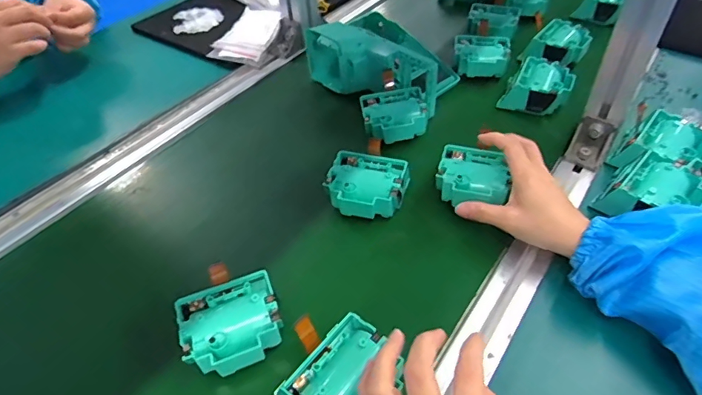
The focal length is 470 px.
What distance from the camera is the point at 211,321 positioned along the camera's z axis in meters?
0.36

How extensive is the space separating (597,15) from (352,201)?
1.849 feet

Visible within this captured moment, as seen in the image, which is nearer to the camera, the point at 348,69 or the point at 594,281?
the point at 594,281

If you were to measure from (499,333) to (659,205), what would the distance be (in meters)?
0.19

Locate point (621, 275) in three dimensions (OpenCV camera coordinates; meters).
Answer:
(0.205, 0.059, 0.351)

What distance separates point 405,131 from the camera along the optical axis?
1.723 ft

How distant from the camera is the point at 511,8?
70.6 centimetres

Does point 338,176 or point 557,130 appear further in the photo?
point 557,130

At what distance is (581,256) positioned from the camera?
377mm

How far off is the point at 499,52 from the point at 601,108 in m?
0.17

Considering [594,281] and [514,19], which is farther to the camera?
[514,19]

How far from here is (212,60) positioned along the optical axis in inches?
27.30

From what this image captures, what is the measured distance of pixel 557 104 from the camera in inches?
21.96

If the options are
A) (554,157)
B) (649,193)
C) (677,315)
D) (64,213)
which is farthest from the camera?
(554,157)

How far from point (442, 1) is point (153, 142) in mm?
546

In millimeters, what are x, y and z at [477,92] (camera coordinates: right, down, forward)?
(176, -147, 645)

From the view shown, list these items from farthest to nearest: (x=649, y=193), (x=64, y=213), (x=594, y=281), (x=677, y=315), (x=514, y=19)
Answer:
(x=514, y=19) → (x=64, y=213) → (x=649, y=193) → (x=594, y=281) → (x=677, y=315)

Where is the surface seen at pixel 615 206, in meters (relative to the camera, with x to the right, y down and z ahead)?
(0.250, 0.008, 0.436)

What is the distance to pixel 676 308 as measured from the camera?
328 millimetres

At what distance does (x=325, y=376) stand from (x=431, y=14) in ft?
2.59

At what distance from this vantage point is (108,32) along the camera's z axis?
0.78 m

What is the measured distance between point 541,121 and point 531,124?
13mm

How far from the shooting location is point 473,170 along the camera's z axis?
18.03 inches
